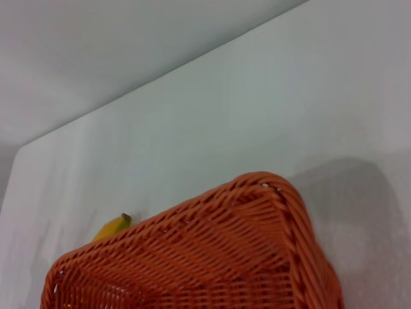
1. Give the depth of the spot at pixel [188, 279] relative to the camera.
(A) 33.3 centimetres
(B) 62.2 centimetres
A
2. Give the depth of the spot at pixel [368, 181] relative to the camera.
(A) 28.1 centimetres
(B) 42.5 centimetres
A
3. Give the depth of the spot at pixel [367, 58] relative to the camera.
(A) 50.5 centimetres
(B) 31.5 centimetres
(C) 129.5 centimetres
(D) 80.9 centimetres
B
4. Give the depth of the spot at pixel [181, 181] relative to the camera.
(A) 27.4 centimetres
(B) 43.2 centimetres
B
